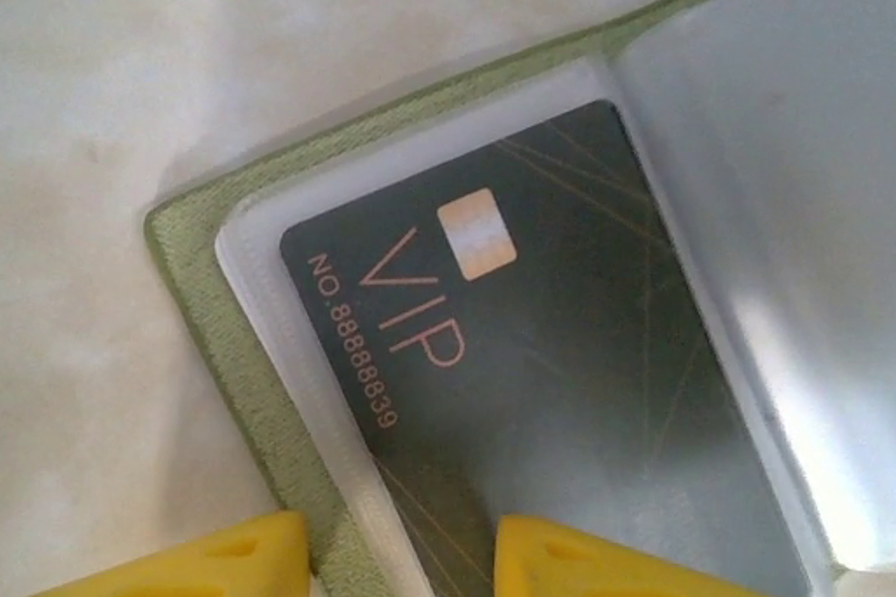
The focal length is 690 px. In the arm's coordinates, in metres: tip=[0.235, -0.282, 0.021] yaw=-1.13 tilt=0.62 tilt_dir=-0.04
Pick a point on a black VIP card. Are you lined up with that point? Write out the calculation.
Black VIP card: at (531, 395)
Where the gripper would land if lowered straight down: (403, 548)
Gap right in the picture: about 0.017 m
Gap up in the picture: about 0.021 m
Picture right, in the arm's axes = (cos(yaw), sin(yaw)) = (cos(-1.13), sin(-1.13)) = (0.427, -0.904)
Picture up, in the arm's axes = (-sin(yaw), cos(yaw)) = (0.904, 0.427)
Move = gap right * picture right + gap up * picture up = 0.017 * (0.427, -0.904) + 0.021 * (0.904, 0.427) = (0.026, -0.006) m
New position = tip + move = (0.235, -0.282) + (0.026, -0.006) = (0.261, -0.288) m
Length of the move = sqrt(0.026^2 + (-0.006)^2) = 0.027 m
Lined up (within 0.02 m)? 0.027 >= 0.02, so no
